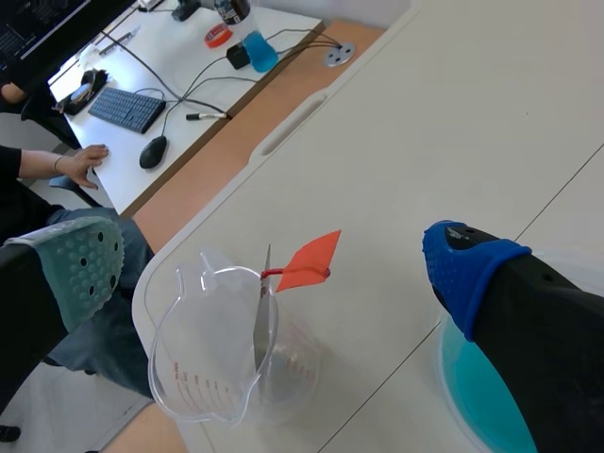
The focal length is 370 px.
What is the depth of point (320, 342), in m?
0.285
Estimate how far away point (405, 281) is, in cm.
28.2
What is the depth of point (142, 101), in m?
1.093
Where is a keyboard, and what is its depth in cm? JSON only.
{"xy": [130, 110], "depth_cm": 109.9}
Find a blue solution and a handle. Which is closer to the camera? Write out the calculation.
Blue solution: at (262, 56), depth ≈ 89.7 cm
Handle: at (315, 99), depth ≈ 44.8 cm
Depths: 44.8 < 89.7
Closer: handle
